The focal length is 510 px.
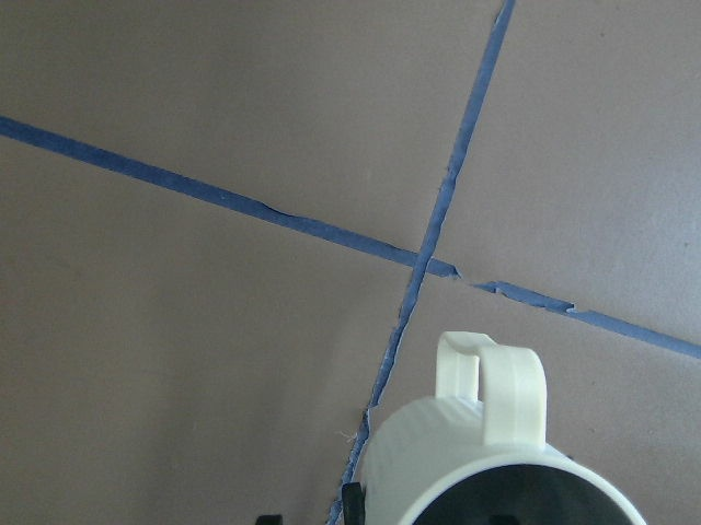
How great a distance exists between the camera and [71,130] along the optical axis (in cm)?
28.1

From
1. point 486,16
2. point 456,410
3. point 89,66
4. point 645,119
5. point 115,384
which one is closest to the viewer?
point 456,410

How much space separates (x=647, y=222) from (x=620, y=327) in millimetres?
81

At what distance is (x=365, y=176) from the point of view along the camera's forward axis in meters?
0.323

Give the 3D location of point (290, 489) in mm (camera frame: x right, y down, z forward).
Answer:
(-40, 150, 341)

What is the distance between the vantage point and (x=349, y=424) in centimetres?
34.5

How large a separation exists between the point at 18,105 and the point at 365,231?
207 millimetres

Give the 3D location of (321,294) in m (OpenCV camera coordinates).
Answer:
(-0.019, 0.019, 0.327)

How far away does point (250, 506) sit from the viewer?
13.23 inches

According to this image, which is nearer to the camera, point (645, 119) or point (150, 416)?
point (150, 416)

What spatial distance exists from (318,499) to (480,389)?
0.219 m

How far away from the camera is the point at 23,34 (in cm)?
26.9

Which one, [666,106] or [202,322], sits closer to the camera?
[202,322]

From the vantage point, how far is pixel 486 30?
0.328m

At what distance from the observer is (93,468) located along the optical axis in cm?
30.9

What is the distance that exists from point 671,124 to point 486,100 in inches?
5.89

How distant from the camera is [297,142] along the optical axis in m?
0.310

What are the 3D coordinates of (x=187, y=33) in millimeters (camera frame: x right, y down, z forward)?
(-92, -131, 288)

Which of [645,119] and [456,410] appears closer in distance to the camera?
[456,410]

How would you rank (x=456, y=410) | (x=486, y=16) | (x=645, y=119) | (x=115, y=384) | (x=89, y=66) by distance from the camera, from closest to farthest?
1. (x=456, y=410)
2. (x=89, y=66)
3. (x=115, y=384)
4. (x=486, y=16)
5. (x=645, y=119)

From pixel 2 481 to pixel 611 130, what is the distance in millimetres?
453

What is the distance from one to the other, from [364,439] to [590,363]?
18.1 centimetres

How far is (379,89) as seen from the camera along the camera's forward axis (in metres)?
0.317
